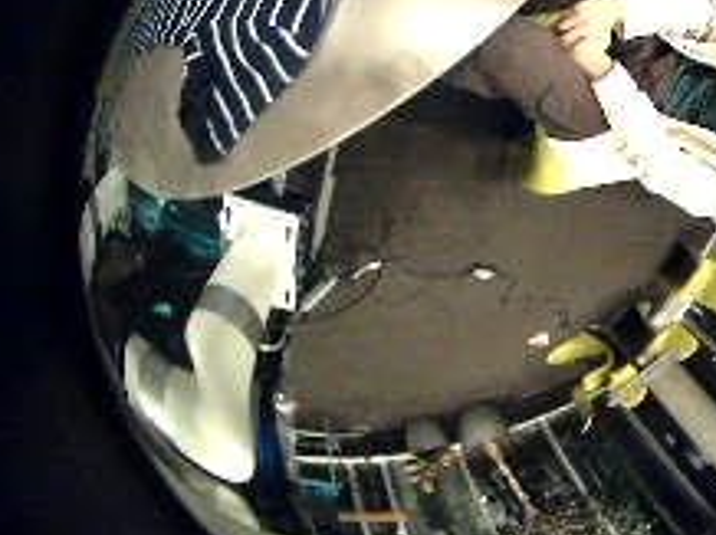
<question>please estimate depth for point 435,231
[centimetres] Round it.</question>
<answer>115 centimetres</answer>
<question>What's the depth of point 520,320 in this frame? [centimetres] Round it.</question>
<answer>153 centimetres</answer>
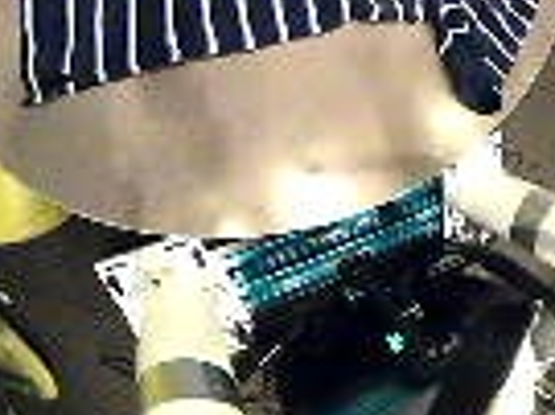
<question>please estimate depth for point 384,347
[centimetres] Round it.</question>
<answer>40 centimetres</answer>
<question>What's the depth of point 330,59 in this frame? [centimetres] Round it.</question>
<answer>26 centimetres</answer>
